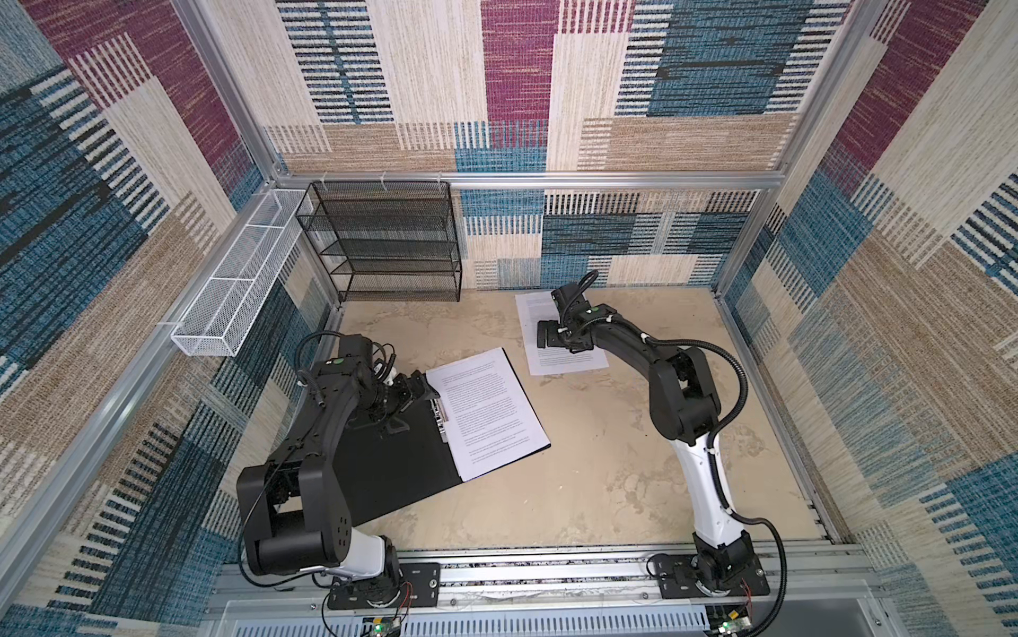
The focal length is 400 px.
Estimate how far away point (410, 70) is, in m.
0.79
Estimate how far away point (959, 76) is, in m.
0.59
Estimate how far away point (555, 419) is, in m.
0.96
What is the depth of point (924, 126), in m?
0.64
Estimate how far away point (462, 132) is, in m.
0.89
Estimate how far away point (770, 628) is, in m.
0.70
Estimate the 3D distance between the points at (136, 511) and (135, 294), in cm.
32.8
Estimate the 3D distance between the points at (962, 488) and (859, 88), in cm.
71.0
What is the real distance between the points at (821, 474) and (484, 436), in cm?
74.9
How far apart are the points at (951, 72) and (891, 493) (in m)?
0.68
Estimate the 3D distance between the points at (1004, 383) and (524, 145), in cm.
89.2
